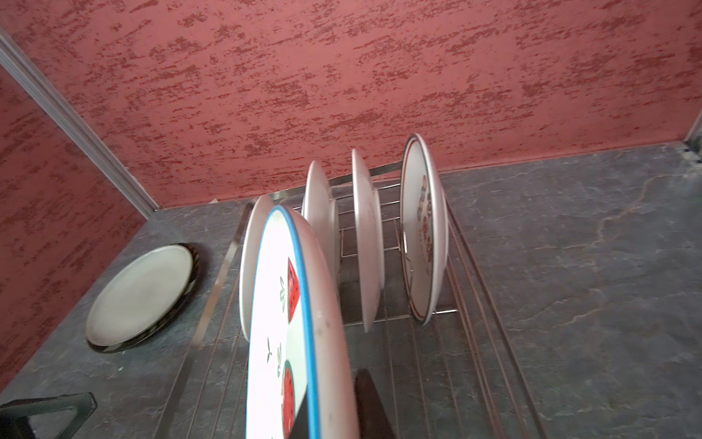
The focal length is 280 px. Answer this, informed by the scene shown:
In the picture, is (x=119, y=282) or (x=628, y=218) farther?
(x=119, y=282)

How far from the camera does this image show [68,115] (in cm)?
63.1

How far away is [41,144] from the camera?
599mm

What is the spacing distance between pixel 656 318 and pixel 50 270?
1.029 metres

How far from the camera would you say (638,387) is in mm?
280

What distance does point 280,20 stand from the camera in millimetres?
452

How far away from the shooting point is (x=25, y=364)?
19.77 inches

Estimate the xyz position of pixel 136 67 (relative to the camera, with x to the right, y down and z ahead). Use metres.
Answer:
(-0.421, -0.279, 0.541)

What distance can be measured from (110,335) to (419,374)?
1.656 feet

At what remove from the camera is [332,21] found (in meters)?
0.444

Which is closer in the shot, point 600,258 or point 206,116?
point 600,258

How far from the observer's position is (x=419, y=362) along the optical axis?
1.118ft

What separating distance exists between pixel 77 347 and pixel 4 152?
403 mm

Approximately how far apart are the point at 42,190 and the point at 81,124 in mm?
167

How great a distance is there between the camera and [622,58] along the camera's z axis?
43.6 centimetres

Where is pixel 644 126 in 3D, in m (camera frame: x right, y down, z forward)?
(0.477, -0.141, 0.494)

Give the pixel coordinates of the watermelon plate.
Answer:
(286, 352)

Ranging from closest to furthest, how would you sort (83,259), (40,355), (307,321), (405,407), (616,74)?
(307,321) < (405,407) < (616,74) < (40,355) < (83,259)
